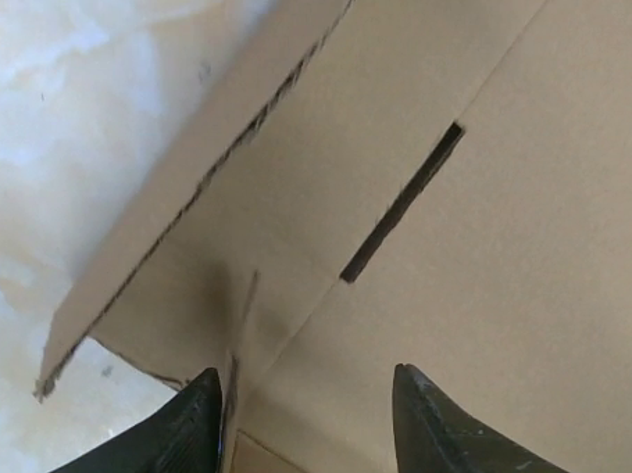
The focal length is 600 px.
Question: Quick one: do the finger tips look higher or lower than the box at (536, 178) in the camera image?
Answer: lower

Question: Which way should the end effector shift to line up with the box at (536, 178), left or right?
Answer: right

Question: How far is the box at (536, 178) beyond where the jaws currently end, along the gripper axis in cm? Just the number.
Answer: 8.1

